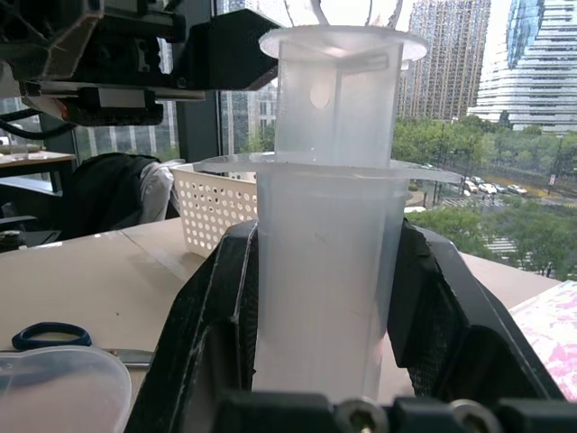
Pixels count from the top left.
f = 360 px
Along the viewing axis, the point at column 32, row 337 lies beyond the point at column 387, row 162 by 0.26 metres.
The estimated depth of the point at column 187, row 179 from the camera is 0.48 metres.
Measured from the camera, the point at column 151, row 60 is 0.16 metres away.
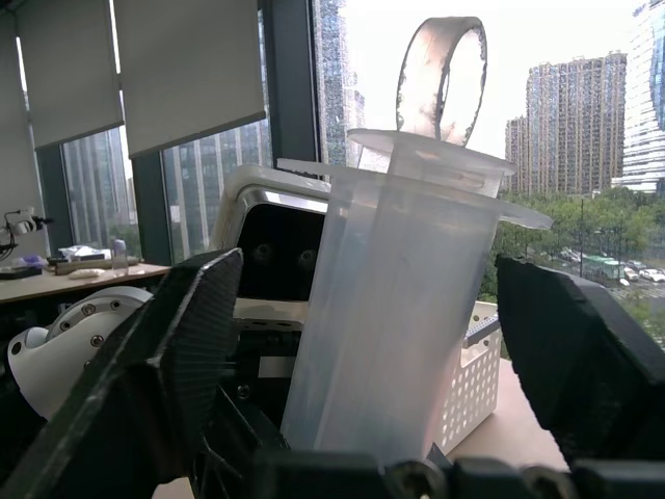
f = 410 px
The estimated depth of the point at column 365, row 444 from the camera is 0.10 metres.
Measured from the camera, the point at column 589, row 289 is 0.08 metres away.
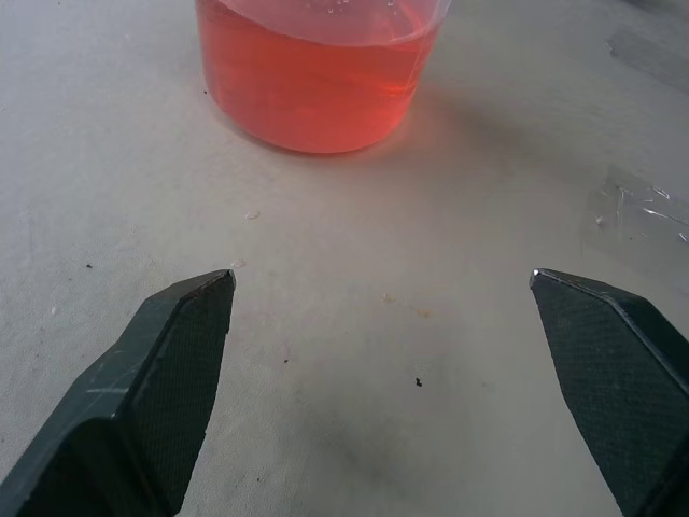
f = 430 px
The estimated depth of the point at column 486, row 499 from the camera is 0.11 metres.
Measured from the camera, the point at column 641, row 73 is 0.25 metres away.
